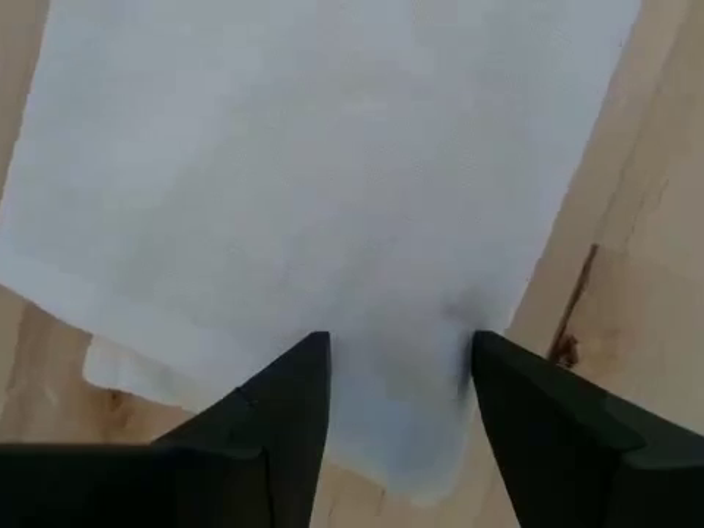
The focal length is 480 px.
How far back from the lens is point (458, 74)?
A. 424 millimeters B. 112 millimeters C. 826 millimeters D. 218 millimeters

B. 112 millimeters

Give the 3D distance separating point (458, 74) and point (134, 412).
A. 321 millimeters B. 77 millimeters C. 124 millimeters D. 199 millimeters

C. 124 millimeters

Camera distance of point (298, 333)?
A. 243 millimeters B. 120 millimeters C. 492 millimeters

B. 120 millimeters

